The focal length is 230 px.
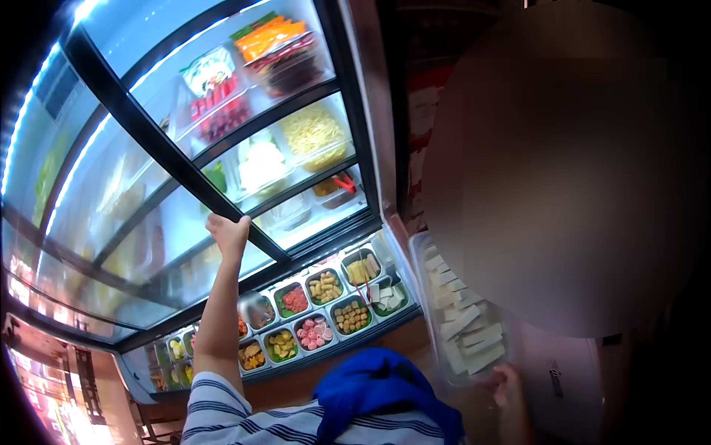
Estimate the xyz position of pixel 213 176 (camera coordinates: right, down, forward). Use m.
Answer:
(-0.343, -0.162, 0.565)

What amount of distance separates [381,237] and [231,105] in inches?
29.29

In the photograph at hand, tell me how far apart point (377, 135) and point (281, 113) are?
0.665ft

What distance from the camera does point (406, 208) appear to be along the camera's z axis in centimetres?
80.4

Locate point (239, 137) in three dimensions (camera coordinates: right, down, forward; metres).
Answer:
(-0.192, -0.192, 0.397)

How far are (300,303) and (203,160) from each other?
0.76 m

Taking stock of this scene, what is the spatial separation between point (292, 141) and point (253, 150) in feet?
0.46

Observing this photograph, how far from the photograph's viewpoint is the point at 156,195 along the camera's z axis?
388mm

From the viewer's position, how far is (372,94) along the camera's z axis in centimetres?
34.8

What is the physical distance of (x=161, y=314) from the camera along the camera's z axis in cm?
75.8

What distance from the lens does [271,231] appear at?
0.77 metres

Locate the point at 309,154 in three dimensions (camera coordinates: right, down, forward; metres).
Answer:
(-0.059, -0.184, 0.509)

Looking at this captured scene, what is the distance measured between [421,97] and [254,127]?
1.372ft

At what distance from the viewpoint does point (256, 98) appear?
0.42 meters

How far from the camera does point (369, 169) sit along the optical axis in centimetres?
54.8

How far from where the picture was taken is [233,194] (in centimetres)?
51.1

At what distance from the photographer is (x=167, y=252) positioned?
0.61m
